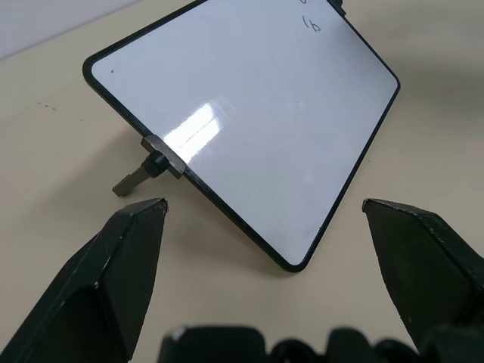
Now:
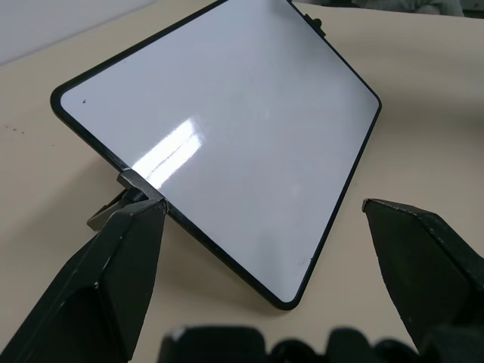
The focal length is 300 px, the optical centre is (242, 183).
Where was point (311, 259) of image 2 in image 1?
[319, 228]
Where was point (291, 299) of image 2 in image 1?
[299, 263]
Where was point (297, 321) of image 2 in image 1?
[303, 283]
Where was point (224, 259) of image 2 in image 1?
[236, 222]
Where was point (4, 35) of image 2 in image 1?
[37, 16]
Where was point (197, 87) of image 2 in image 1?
[216, 62]
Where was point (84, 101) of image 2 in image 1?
[112, 71]
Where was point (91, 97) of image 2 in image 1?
[120, 67]
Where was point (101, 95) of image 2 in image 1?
[128, 66]
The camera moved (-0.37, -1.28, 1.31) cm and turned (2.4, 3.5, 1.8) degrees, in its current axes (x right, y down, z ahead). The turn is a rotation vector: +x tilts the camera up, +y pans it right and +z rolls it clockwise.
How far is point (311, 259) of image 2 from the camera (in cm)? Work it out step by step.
Match in image 1: (319, 228)
Lens distortion: small
With the camera's turn undone = (319, 228) rotated by (-2.4, -3.5, -1.8) degrees = (302, 238)
Parallax in y = 238 − 259 = -21 px
Pixels from centre = 238 − 183 = 55 px
Depth = (focal length × move down − pixels from centre × move ahead) ÷ parallax = (300 × (-1.28) − 55 × 1.31) ÷ (-21) = (-384 − 72.05) ÷ (-21) = -456.05 ÷ (-21) = 21.7 cm
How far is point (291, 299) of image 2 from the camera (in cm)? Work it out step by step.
Match in image 1: (299, 263)
Lens distortion: small
With the camera's turn undone = (299, 263) rotated by (-2.4, -3.5, -1.8) degrees = (283, 274)
Parallax in y = 274 − 299 = -25 px
Pixels from centre = 274 − 183 = 91 px
Depth = (focal length × move down − pixels from centre × move ahead) ÷ parallax = (300 × (-1.28) − 91 × 1.31) ÷ (-25) = (-384 − 119.21) ÷ (-25) = -503.21 ÷ (-25) = 20.1 cm
